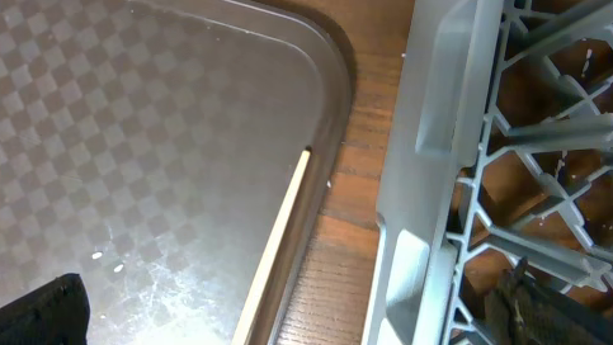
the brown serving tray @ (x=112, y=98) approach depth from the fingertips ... 172 mm
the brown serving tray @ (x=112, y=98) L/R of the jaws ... left
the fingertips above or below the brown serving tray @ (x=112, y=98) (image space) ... below
